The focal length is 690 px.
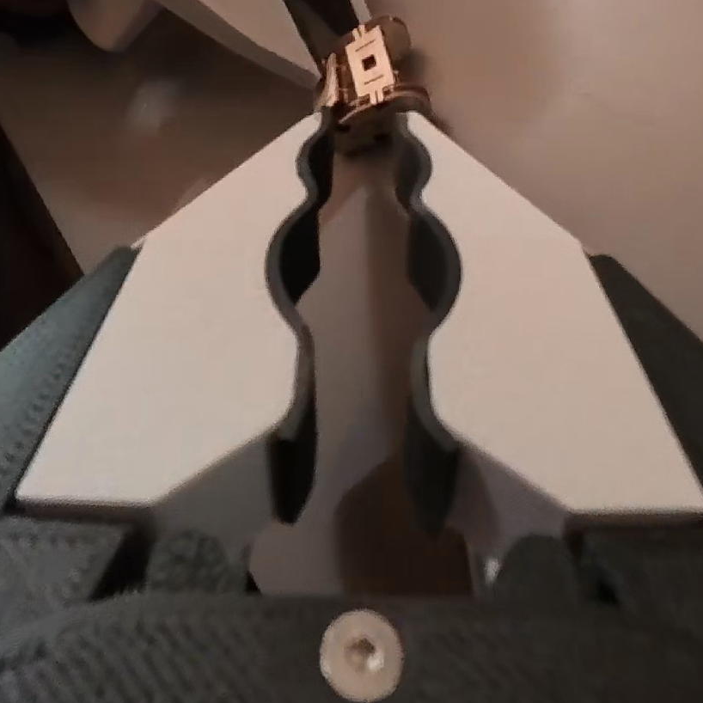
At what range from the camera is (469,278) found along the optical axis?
9.0cm

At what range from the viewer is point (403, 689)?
56mm

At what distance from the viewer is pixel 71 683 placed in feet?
0.18

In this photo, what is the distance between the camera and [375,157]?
15.7 cm

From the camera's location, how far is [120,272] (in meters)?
0.09

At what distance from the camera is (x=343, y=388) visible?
157mm
